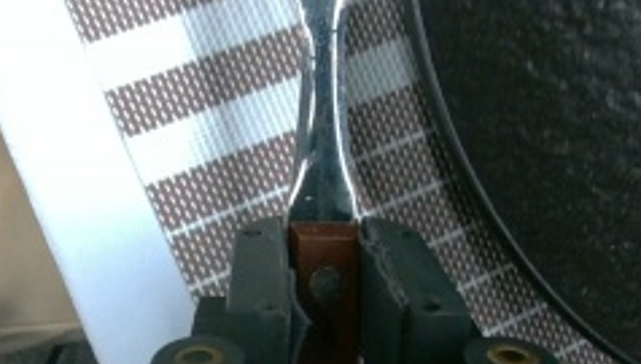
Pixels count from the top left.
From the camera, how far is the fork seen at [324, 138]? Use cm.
Approx. 10.1 centimetres
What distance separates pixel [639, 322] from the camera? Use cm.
Approx. 13.0 centimetres
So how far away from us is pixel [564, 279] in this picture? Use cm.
Approx. 12.4 centimetres
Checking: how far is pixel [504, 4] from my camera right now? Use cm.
Approx. 13.5 centimetres
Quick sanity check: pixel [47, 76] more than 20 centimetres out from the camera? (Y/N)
N
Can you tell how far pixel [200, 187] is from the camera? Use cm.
Approx. 13.0 centimetres
